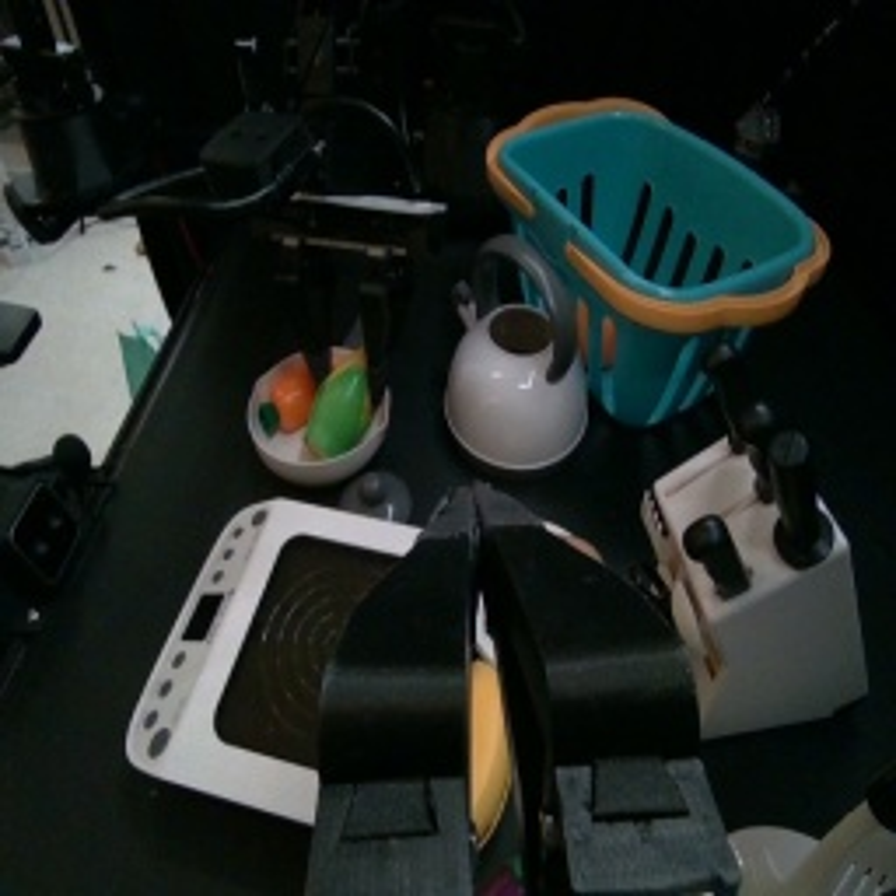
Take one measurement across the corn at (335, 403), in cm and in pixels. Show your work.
Real size ≈ 4.2 cm
Edge pixels: (316, 397), (369, 415)
Apparent size = √((369 - 316)² + (415 - 397)²) = 56 px
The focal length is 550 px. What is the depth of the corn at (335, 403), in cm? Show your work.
Distance from the camera = focal length · real size / apparent size = 550 · 4.2 / 56 = 41.2 cm
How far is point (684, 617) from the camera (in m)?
0.262
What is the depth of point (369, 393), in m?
0.428
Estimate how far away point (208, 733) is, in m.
0.291
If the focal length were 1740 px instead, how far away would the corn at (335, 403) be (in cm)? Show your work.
Distance from the camera = focal length · real size / apparent size = 1740 · 4.2 / 56 = 130.5 cm
